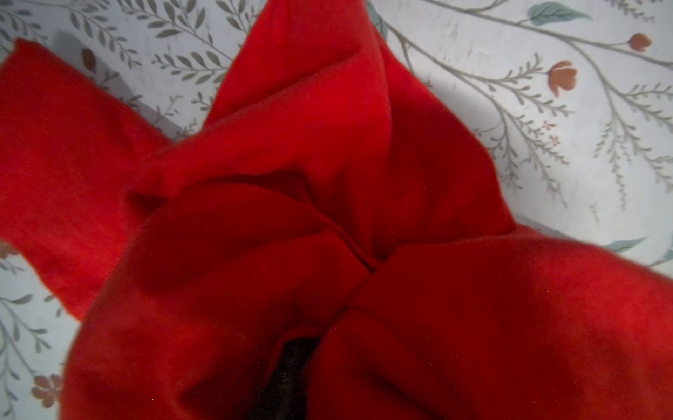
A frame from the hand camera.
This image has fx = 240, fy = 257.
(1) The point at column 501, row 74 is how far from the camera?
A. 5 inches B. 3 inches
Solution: A.
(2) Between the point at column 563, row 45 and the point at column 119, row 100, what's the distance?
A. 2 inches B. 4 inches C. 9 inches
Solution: C.
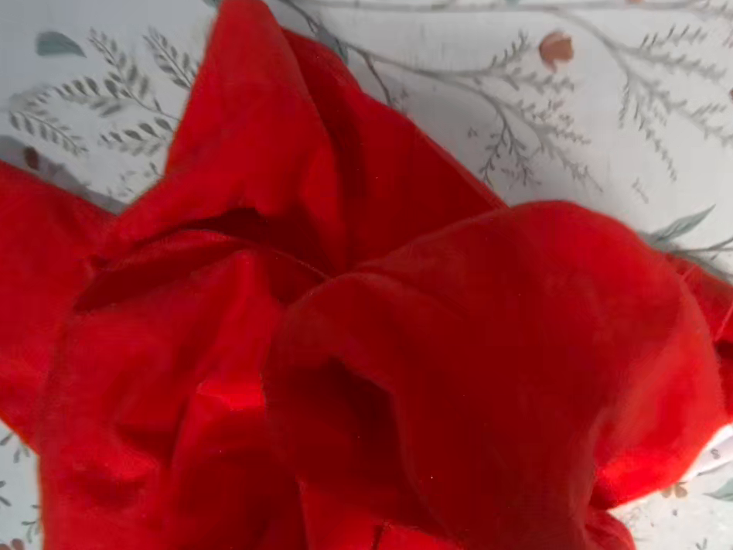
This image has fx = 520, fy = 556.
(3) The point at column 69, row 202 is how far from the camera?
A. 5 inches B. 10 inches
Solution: B.
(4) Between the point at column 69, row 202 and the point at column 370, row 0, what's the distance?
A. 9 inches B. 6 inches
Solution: B.
